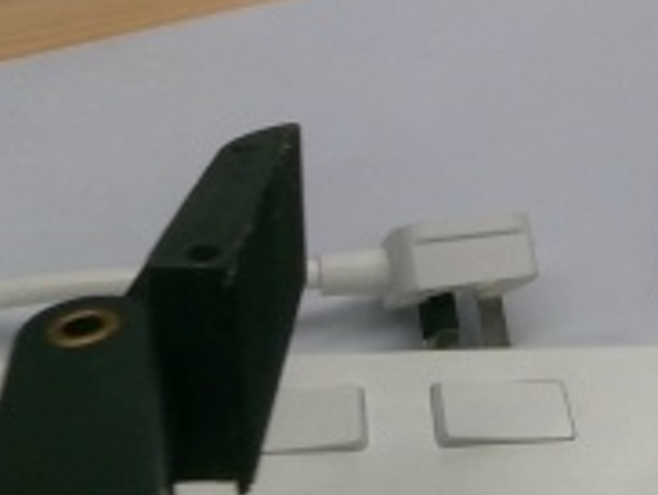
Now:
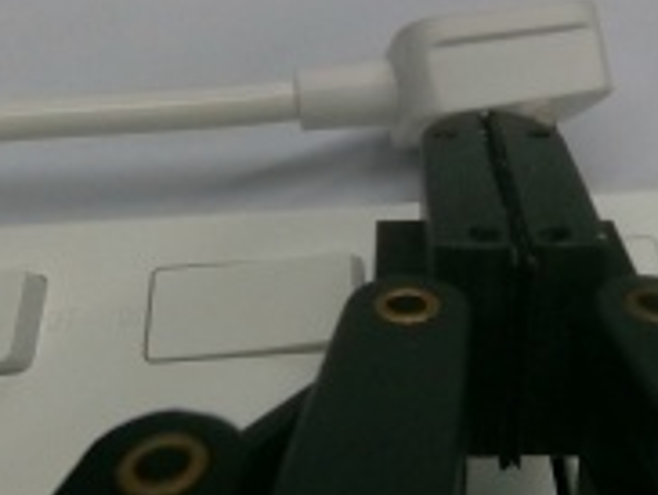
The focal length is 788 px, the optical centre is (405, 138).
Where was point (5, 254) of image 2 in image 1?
hidden
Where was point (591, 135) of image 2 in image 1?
[525, 304]
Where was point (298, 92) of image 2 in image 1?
[320, 269]
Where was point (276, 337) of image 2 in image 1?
[306, 441]
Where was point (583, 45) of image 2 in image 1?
[518, 244]
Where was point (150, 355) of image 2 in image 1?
hidden
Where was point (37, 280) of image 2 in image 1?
hidden
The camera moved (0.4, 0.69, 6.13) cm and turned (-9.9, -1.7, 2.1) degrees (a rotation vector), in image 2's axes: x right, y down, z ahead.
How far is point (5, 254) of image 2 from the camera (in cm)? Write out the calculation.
Match in image 1: hidden, so can't triangulate
Estimated depth ≈ 11.1 cm
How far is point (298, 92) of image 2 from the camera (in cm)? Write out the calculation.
Match in image 1: (320, 269)
Lens distortion: small
Corrected for the turn = (320, 269) rotated by (9.9, 1.7, -2.1) degrees = (347, 134)
Parallax in x = 347 - 298 = 49 px
Pixels from centre = 347 - 405 = -58 px
Depth = (focal length × move right - pixels from centre × move ahead) / parallax = (788 × 0.4 - (-58) × 6.13) / 49 = (315.2 - (-355.54)) / 49 = 670.74 / 49 = 13.7 cm
